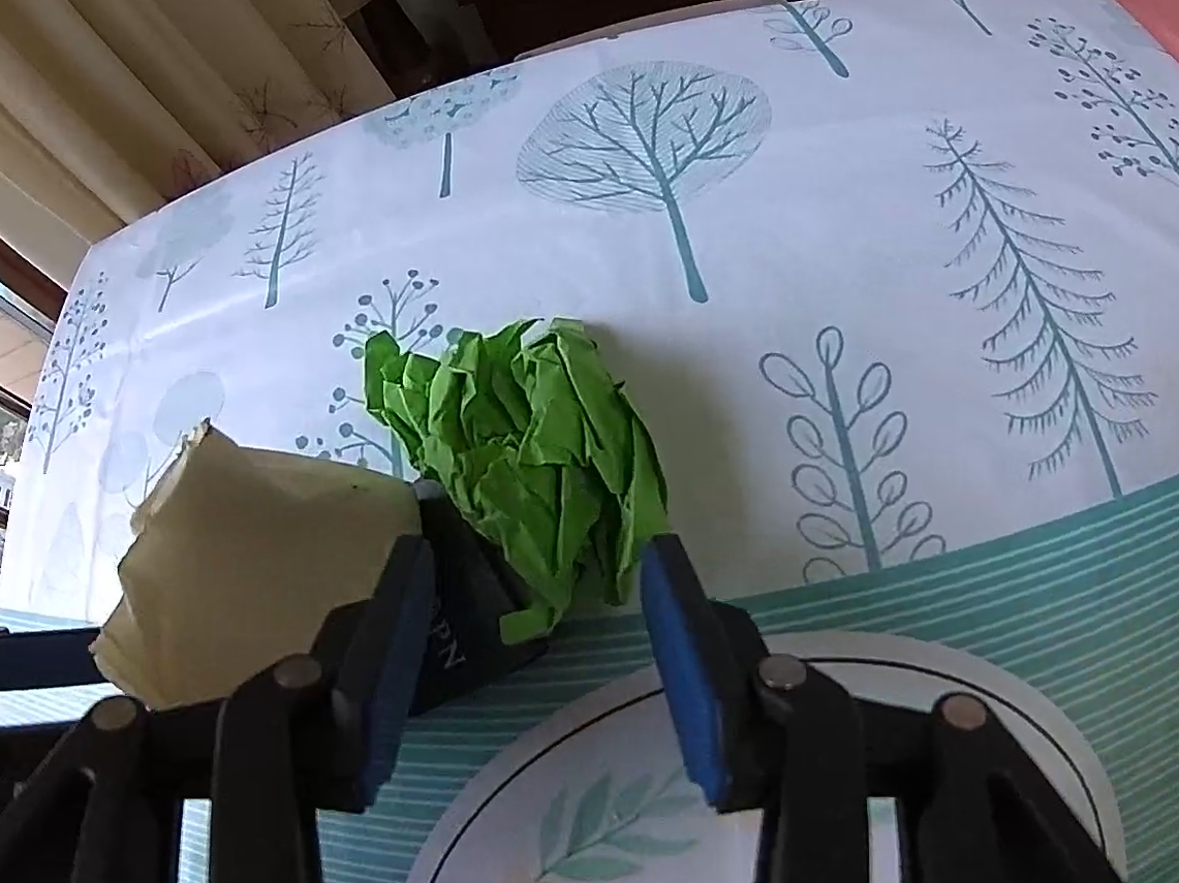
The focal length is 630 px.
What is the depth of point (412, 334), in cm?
21.4
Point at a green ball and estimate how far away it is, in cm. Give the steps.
Location: (535, 462)
Opposite edges: (450, 497), (625, 393)
Size in pixels = √((625 − 450)² + (497 − 393)²) = 204 px
Actual size ≈ 4.8 cm
Distance = focal length × actual size / size in pixels = 630 × 4.8 / 204 = 14.8 cm
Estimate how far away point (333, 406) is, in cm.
21.1
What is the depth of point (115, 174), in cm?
39.5
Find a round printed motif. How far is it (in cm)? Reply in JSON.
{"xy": [742, 864], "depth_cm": 11.4}
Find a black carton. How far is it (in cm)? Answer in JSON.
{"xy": [468, 606], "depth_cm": 14.2}
